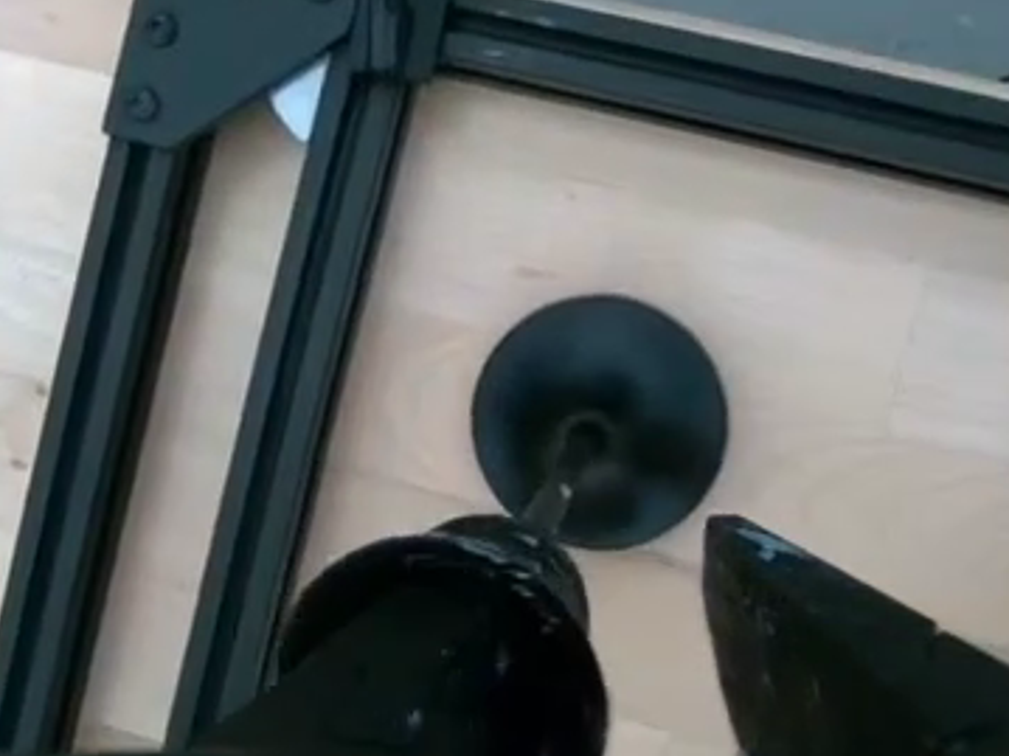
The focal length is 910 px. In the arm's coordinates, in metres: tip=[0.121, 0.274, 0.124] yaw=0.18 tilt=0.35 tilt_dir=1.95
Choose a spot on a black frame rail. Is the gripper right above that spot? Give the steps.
Black frame rail: pixel (290, 355)
Spot straight below the gripper: (587, 465)
Gap right in the picture ≈ -0.079 m
Gap up in the picture ≈ 0.029 m
Picture right, in the arm's axes = (cos(yaw), sin(yaw)) = (cos(0.18), sin(0.18)) = (0.984, 0.179)
Picture up, in the arm's axes = (-sin(yaw), cos(yaw)) = (-0.179, 0.984)
Move = gap right × picture right + gap up × picture up = -0.079 × (0.984, 0.179) + 0.029 × (-0.179, 0.984) = (-0.083, 0.014) m
Goal = tip + move = (0.121, 0.274) + (-0.083, 0.014) = (0.038, 0.288) m
Distance to move = √((-0.083)² + 0.014²) = 0.084 m
Lined up (within 0.02 m)? 0.084 ≥ 0.02, so no
